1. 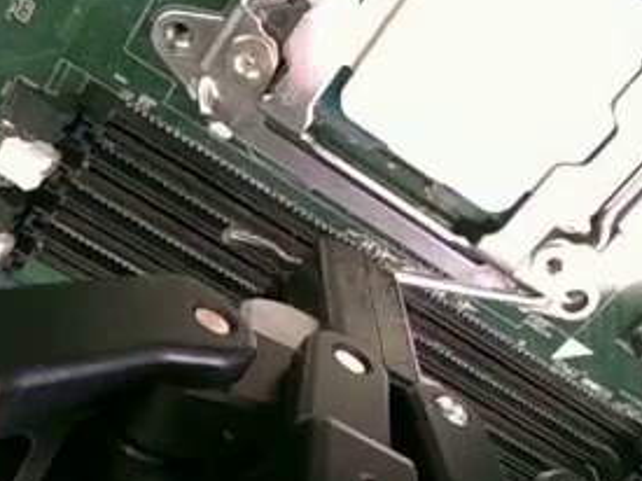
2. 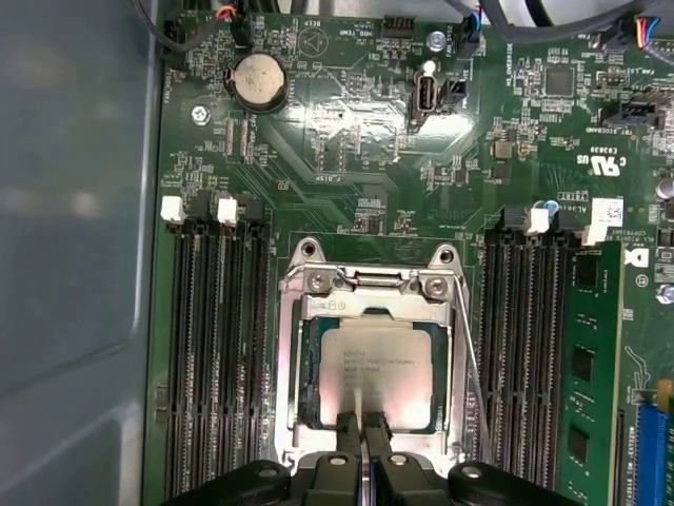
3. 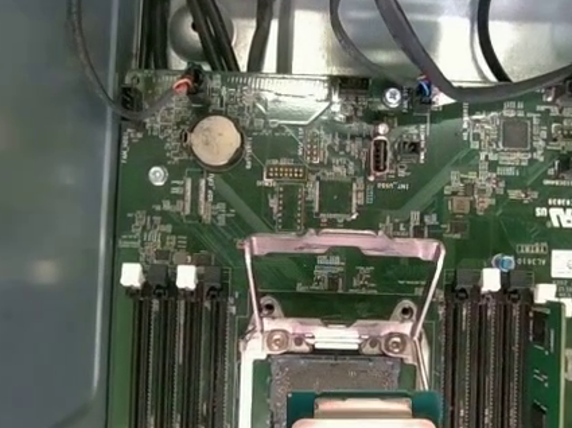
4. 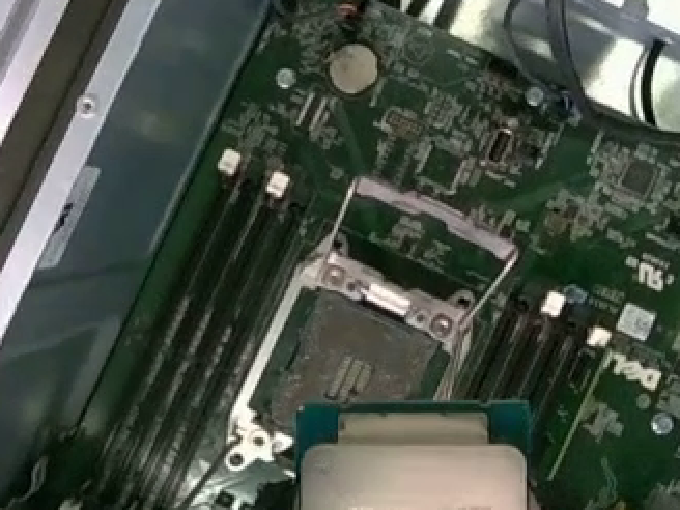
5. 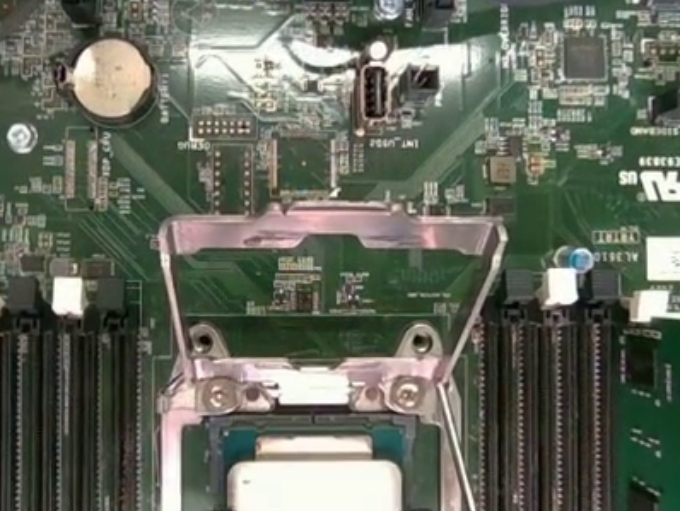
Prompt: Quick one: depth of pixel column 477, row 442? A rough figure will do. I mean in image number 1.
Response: 0.12 m

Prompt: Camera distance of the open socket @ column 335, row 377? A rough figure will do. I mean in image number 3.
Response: 0.21 m

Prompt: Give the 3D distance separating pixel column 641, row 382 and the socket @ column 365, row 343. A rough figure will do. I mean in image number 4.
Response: 0.11 m

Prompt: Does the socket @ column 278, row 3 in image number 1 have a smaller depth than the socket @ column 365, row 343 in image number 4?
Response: yes

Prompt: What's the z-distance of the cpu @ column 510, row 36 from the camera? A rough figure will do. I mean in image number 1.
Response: 0.16 m

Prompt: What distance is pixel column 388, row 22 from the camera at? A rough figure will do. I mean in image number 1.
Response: 0.16 m

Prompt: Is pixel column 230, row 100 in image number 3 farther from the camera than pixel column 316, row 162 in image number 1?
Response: yes

